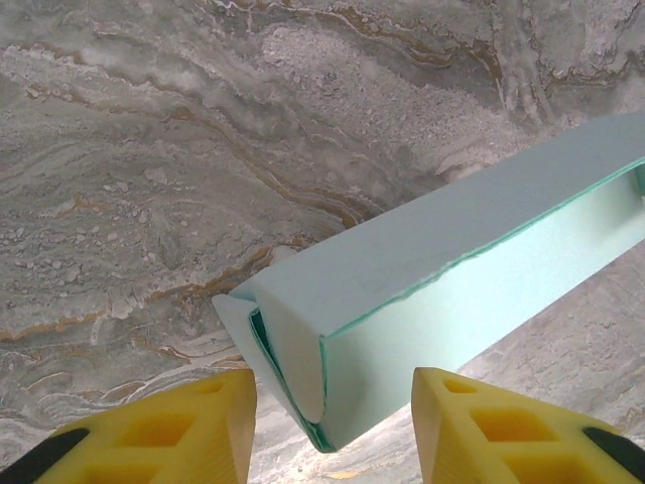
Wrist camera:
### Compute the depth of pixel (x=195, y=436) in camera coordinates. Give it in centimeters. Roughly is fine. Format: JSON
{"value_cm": 6}

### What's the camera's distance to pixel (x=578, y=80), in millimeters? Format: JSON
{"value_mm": 300}

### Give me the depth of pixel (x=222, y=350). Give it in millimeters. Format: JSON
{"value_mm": 189}

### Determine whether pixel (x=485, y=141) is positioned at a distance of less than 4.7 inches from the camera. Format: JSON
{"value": false}

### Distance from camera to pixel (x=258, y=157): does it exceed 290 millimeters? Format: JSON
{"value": false}

